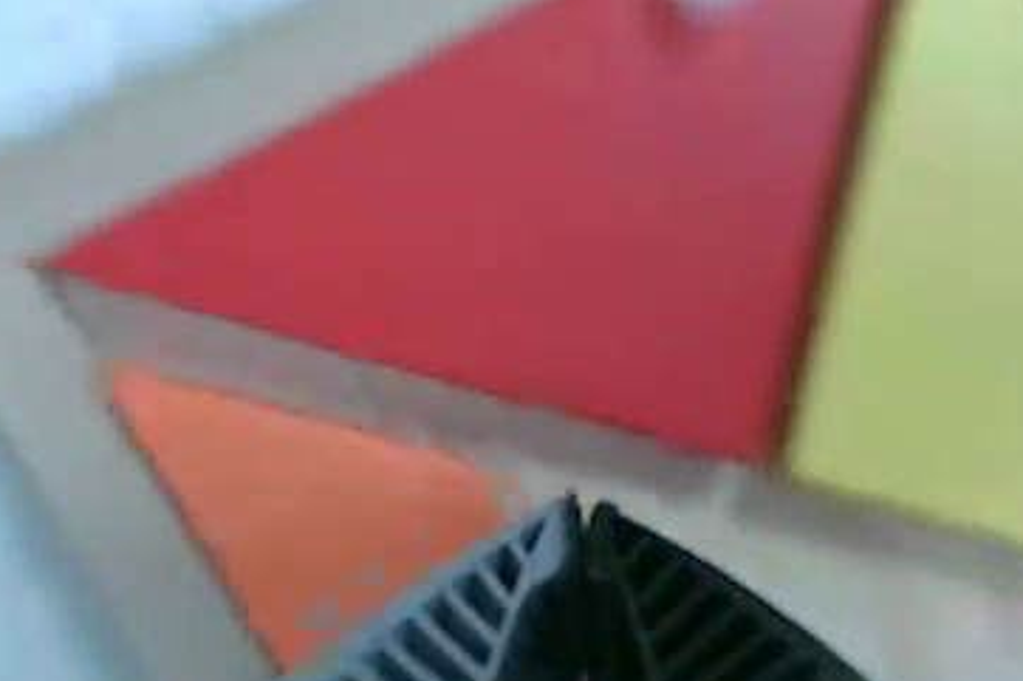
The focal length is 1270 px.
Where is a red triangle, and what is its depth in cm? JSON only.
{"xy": [572, 216], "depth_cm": 12.4}
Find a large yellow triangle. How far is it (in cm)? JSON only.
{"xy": [1015, 377], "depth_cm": 13.3}
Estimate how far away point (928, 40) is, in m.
0.132
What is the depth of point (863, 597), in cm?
13.5
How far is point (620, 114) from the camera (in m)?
0.125
